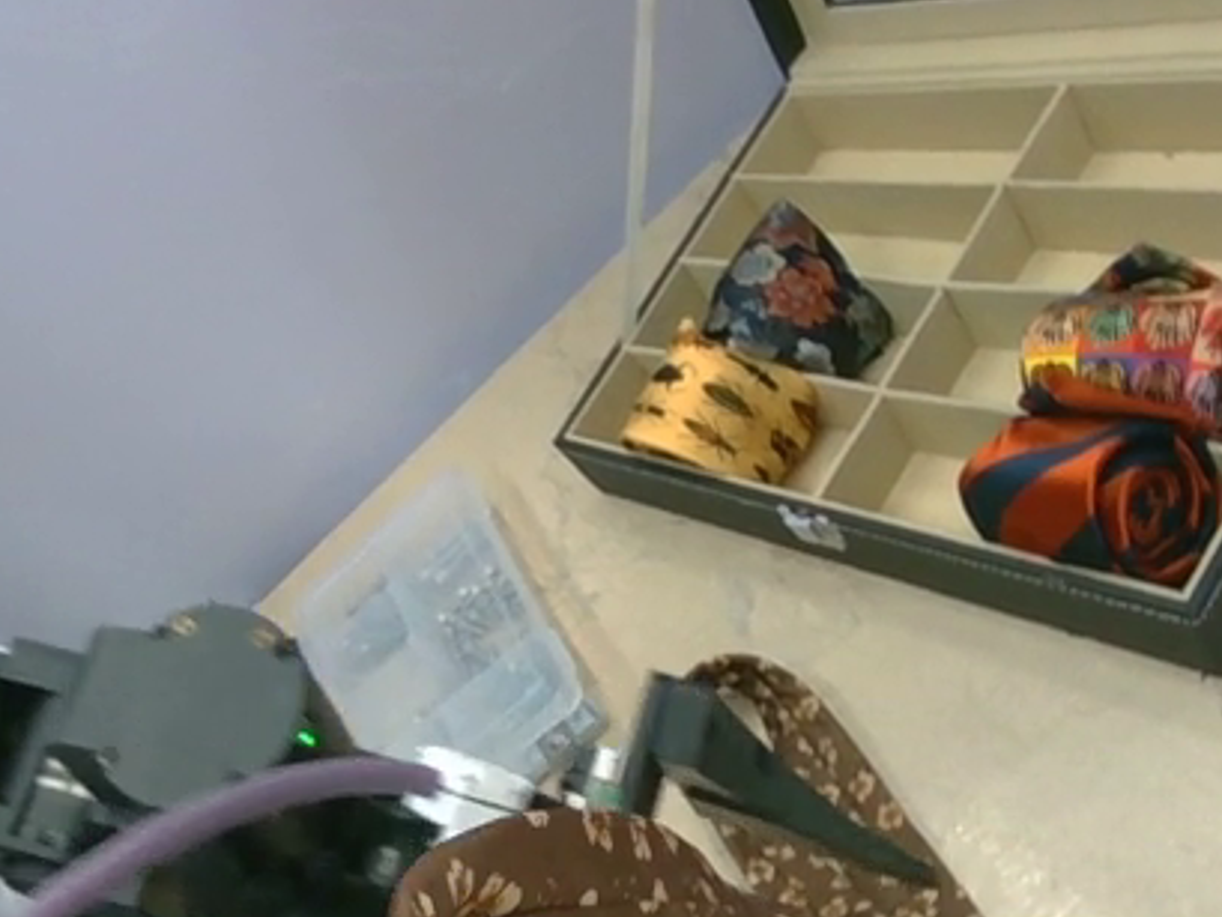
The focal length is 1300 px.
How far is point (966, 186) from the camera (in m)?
0.609
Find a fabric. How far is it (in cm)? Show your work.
Location: (796, 318)
Edges: (771, 360), (841, 256)
Span in the image = sqrt((841 - 771)^2 + (360 - 256)^2) = 125 px
True span: about 6.1 cm
Depth = focal length * true span / span in the image = 1300 * 6.1 / 125 = 63.4 cm
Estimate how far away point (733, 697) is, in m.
0.599
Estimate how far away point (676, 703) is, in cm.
33.6
